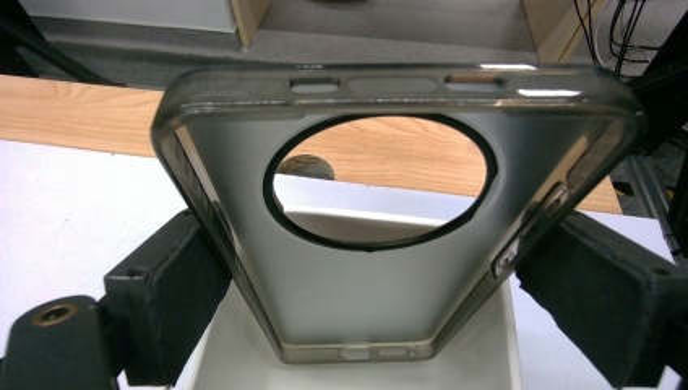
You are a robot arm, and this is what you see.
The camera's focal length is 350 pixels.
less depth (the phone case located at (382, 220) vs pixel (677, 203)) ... The phone case located at (382, 220)
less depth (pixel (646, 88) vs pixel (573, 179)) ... Pixel (573, 179)
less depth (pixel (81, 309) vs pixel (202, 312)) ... Pixel (81, 309)
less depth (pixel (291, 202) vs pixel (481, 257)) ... Pixel (481, 257)
